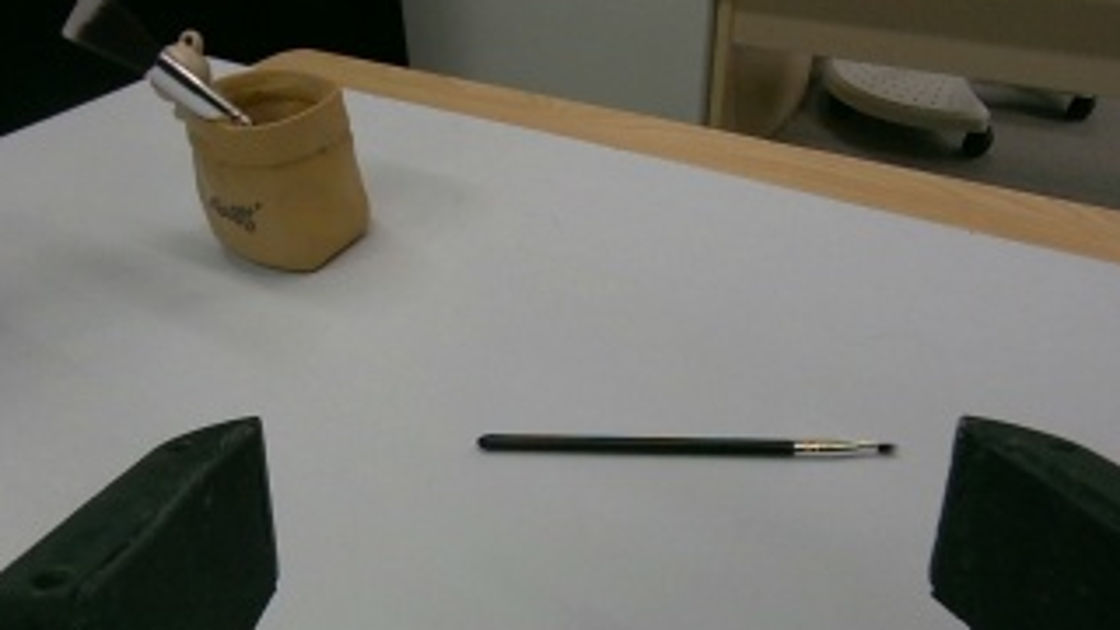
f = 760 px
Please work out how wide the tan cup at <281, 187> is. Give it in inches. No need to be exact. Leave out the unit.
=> 3
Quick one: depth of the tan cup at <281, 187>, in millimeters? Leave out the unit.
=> 352
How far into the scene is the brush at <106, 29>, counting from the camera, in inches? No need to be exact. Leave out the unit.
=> 12
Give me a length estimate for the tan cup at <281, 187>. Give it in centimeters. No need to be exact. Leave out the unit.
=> 11
